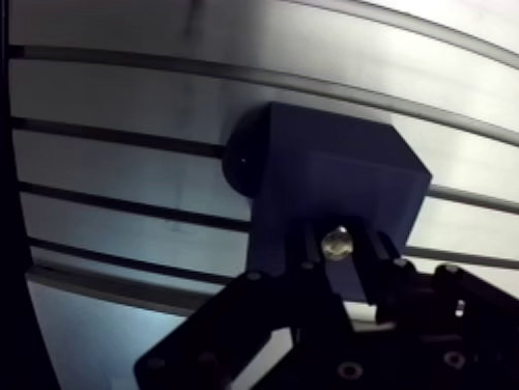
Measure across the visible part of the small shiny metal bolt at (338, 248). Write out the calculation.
True size ~ 1.2 cm
Endpoints: (329, 233), (344, 257)
Size in pixels = sqrt((344 - 329)**2 + (257 - 233)**2) = 28 px
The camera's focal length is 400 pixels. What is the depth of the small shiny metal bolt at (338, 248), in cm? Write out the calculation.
Depth = focal length * true size / size in pixels = 400 * 1.2 / 28 = 17.1 cm
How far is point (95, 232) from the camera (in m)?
0.272
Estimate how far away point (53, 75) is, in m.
0.215
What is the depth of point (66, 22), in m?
0.199
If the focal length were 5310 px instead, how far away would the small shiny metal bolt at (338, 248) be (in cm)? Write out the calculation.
Depth = focal length * true size / size in pixels = 5310 * 1.2 / 28 = 227.6 cm
